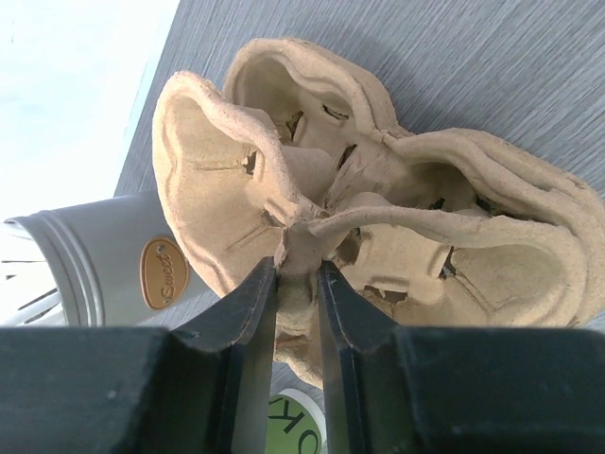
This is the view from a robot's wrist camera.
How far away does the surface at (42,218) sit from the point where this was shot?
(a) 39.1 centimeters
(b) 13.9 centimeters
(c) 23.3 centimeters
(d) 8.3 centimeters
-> c
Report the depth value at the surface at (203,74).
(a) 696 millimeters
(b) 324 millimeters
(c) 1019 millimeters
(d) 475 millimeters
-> b
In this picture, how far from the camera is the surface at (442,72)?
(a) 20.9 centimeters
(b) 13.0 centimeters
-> a
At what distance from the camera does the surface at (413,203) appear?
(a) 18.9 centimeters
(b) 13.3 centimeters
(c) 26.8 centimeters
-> a
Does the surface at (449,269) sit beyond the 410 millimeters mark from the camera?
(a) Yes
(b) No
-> b
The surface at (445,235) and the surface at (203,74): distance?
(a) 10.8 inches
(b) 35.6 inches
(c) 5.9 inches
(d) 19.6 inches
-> a
